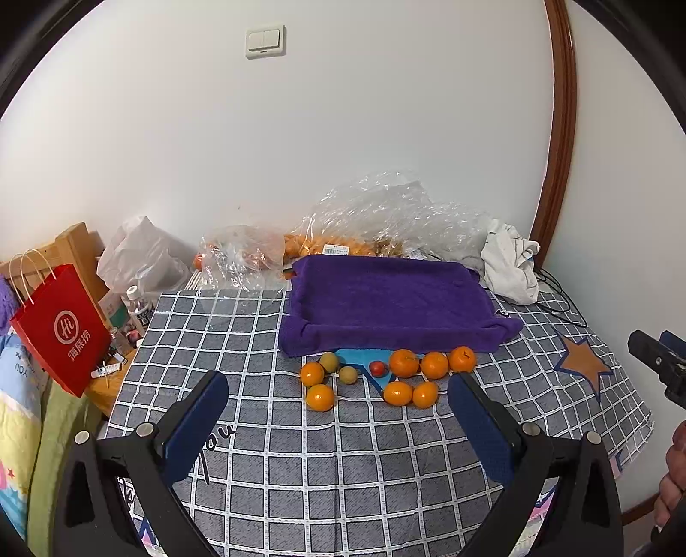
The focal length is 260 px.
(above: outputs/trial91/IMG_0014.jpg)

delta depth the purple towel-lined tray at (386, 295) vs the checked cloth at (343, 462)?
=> It's 23.6 cm farther away.
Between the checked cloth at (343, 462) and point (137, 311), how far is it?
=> ~48.4 cm
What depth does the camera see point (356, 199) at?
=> Estimated at 57.3 cm.
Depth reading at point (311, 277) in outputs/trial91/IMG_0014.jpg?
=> About 48.1 cm.
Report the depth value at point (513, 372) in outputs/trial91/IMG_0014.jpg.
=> I'd say 34.1 cm.
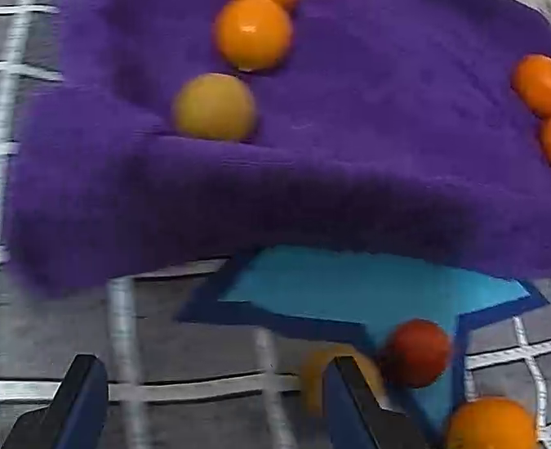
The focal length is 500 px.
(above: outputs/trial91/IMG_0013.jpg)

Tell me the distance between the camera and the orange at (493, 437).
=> 14.6 cm, roughly.
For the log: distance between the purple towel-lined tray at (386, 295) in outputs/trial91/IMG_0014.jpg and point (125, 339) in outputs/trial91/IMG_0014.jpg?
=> Roughly 68.6 cm.
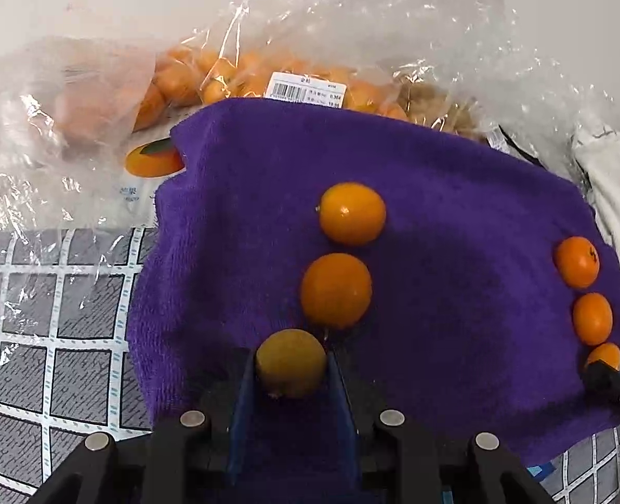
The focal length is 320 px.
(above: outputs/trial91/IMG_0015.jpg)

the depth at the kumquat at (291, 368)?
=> 10.6 cm or so.
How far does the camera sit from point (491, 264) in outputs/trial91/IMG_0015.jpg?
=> Its depth is about 19.0 cm.
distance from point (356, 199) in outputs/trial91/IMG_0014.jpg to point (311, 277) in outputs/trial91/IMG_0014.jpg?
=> About 22.8 cm, straight-line.
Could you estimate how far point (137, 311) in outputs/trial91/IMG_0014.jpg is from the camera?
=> I'd estimate 43.1 cm.
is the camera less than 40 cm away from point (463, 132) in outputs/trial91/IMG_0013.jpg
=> Yes
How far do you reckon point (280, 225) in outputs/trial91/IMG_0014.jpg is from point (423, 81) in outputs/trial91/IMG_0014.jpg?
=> The distance is about 51.0 cm.
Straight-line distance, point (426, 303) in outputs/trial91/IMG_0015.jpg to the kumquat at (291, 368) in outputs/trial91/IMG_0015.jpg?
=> It's about 9.1 cm.
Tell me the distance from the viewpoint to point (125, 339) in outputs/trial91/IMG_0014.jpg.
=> That's 54.2 cm.
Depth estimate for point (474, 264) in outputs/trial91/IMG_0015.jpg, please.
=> The camera is 18.7 cm from point (474, 264) in outputs/trial91/IMG_0015.jpg.
